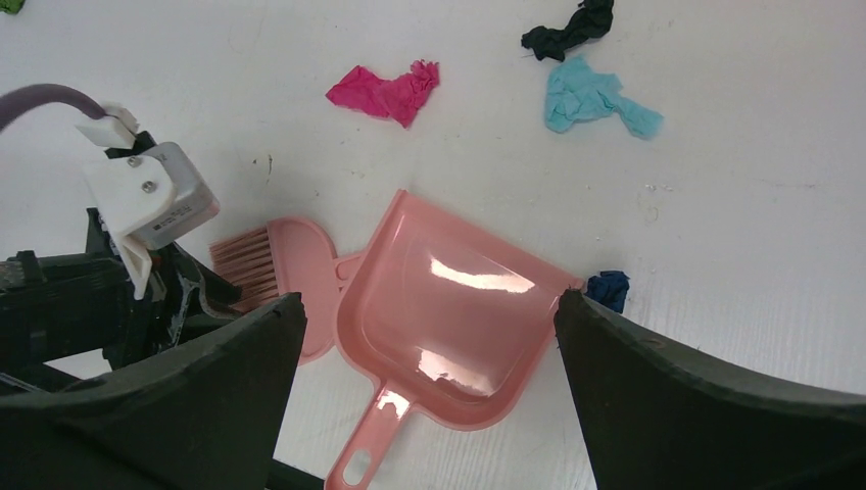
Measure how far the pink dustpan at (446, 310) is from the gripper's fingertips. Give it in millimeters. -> 171
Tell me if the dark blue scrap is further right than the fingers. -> Yes.
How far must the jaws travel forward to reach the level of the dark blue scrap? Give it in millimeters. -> 77
